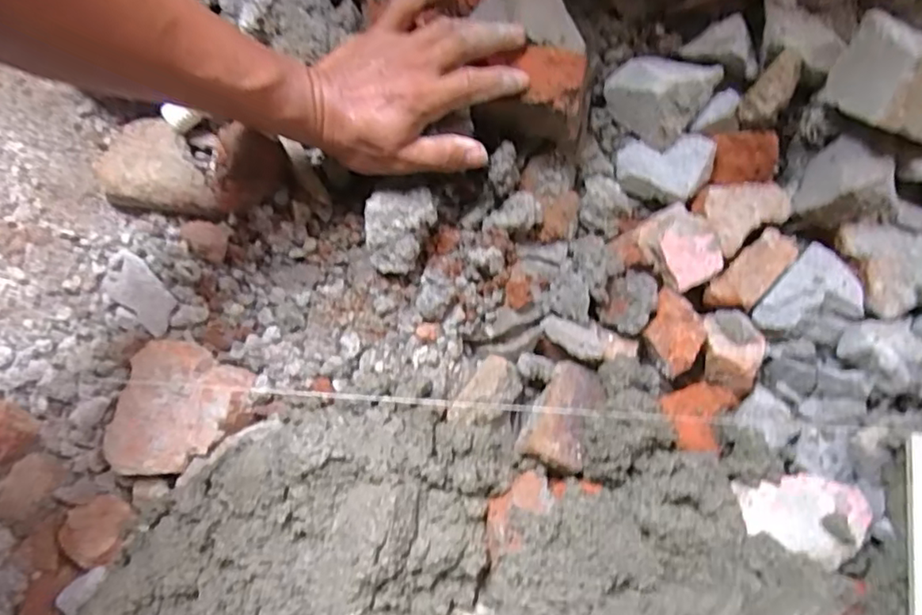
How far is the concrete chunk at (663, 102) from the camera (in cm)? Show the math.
Edge pixels: (718, 65), (652, 147)
Actual size ≈ 8.1 cm
Size in the image = √((718 - 652)² + (147 - 65)²) = 105 px
Focal length ≈ 610 px
Depth = focal length · actual size / size in the image = 610 · 8.1 / 105 = 47.1 cm
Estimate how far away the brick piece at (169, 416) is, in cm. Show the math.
Edge pixels: (110, 420), (251, 419)
Actual size ≈ 9.8 cm
Size in the image = √((251 - 110)² + (420 - 419)²) = 141 px
Depth = focal length · actual size / size in the image = 610 · 9.8 / 141 = 42.4 cm
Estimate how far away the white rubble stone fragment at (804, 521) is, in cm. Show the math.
Edge pixels: (732, 484), (864, 542)
Actual size ≈ 9.9 cm
Size in the image = √((864 - 732)² + (542 - 484)²) = 144 px
Depth = focal length · actual size / size in the image = 610 · 9.9 / 144 = 41.9 cm
